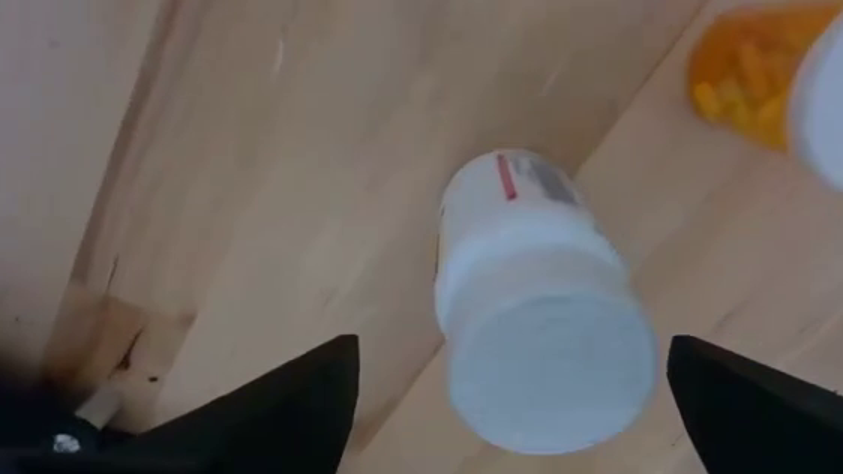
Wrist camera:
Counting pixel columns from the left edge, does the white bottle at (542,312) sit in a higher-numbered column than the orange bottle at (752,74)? no
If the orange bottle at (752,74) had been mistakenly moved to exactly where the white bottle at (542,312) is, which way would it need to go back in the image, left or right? right
